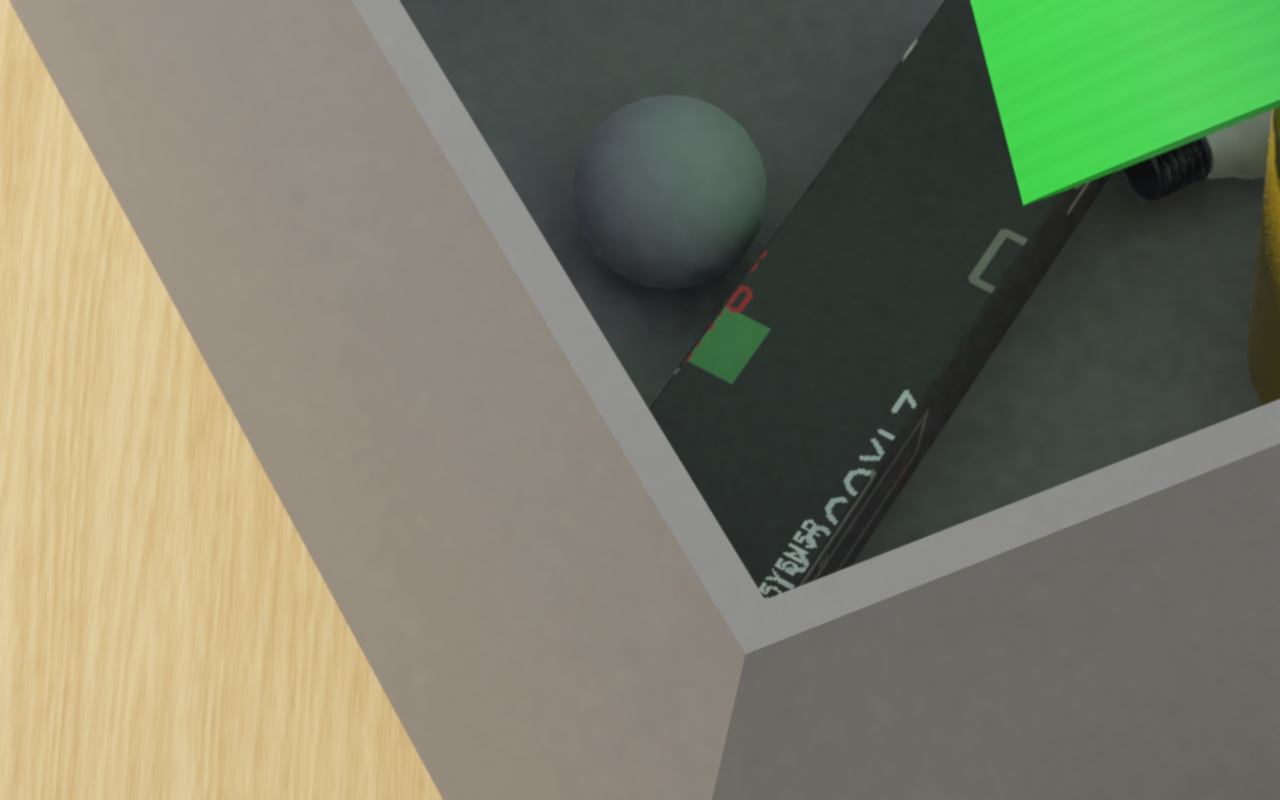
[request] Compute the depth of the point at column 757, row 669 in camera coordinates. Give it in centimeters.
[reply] 58.1
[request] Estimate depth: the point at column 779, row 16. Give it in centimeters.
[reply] 86.9
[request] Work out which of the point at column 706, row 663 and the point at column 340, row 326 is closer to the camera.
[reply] point at column 706, row 663
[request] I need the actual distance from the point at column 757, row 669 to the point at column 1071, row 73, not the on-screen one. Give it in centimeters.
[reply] 15.6
